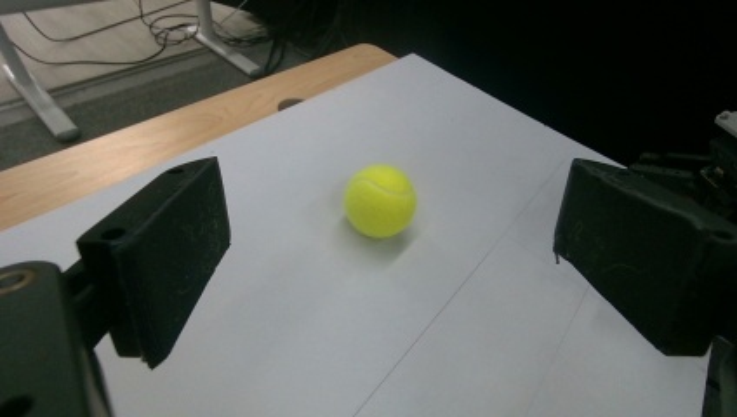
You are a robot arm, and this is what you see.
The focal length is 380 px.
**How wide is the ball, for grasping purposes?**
I'd say 63 millimeters.

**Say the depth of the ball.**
319 millimeters.

